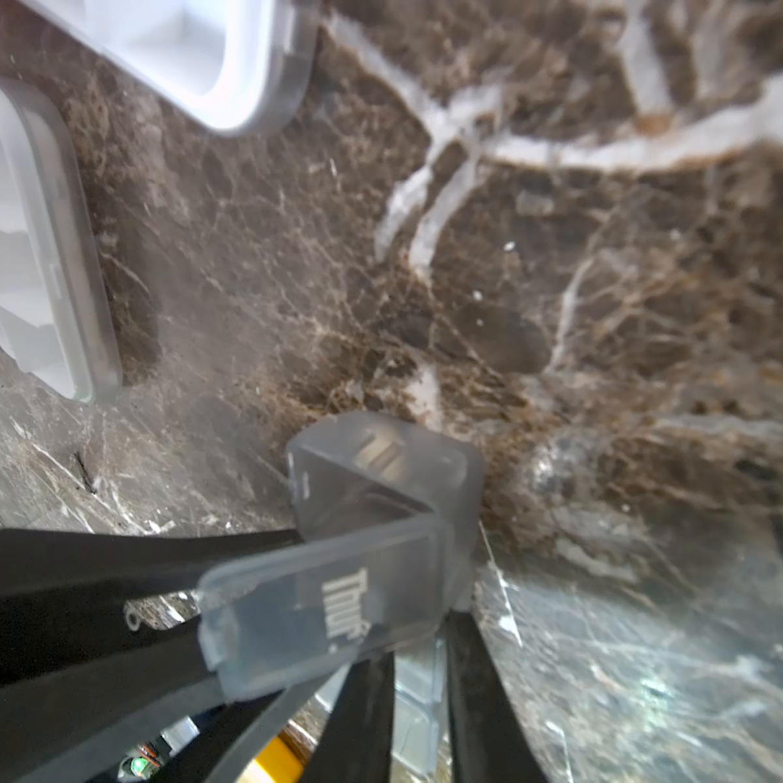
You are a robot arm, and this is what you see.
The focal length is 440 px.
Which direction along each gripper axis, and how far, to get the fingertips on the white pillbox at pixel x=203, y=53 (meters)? 0.042 m to the left, 0.104 m up, 0.037 m forward.
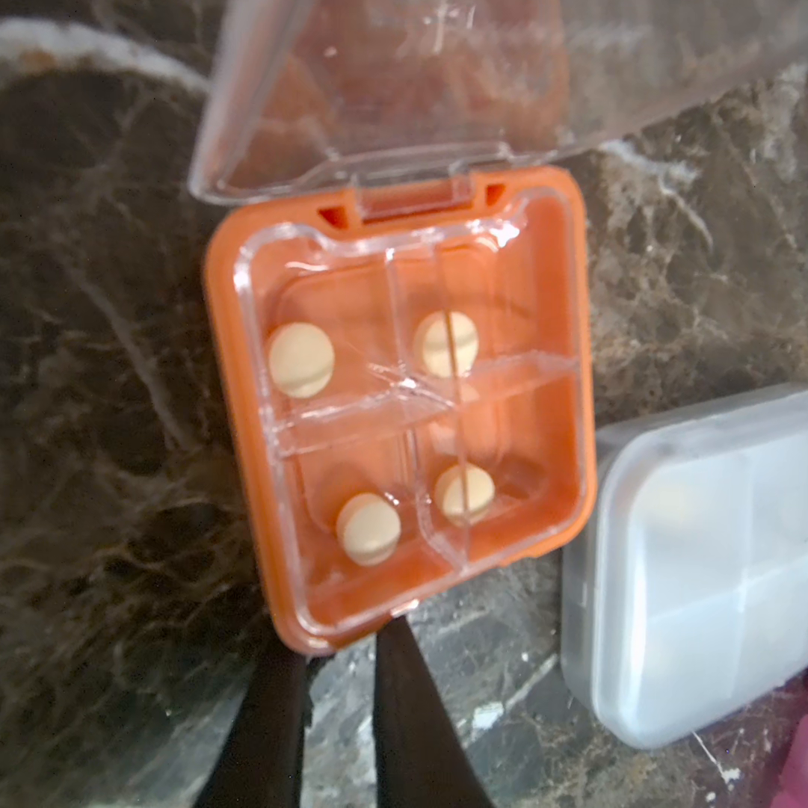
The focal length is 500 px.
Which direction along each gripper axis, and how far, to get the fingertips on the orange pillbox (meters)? 0.010 m to the right, 0.041 m up, 0.012 m forward.
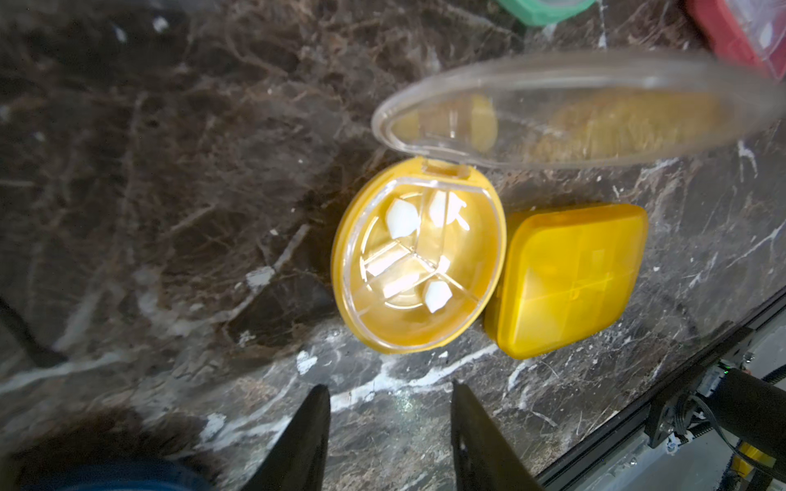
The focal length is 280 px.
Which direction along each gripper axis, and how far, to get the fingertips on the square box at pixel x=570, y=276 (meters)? 0.088 m to the right, 0.015 m up, 0.051 m forward.
